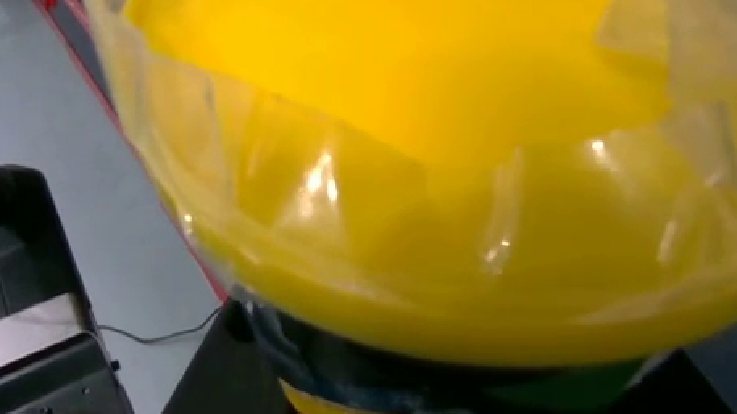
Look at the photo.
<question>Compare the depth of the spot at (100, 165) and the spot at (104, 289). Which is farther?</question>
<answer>the spot at (100, 165)</answer>
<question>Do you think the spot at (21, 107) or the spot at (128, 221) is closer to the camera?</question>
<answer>the spot at (128, 221)</answer>
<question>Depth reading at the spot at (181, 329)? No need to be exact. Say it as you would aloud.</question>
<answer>one hundred thirty-one centimetres</answer>
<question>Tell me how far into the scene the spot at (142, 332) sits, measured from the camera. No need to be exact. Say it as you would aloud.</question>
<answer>one hundred thirty-one centimetres</answer>
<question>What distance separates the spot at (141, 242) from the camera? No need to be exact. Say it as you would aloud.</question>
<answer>one hundred forty-five centimetres</answer>
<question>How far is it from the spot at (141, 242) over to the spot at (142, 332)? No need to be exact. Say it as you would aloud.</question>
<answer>twenty-six centimetres</answer>
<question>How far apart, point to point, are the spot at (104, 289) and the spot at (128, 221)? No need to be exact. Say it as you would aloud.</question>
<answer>twenty centimetres</answer>
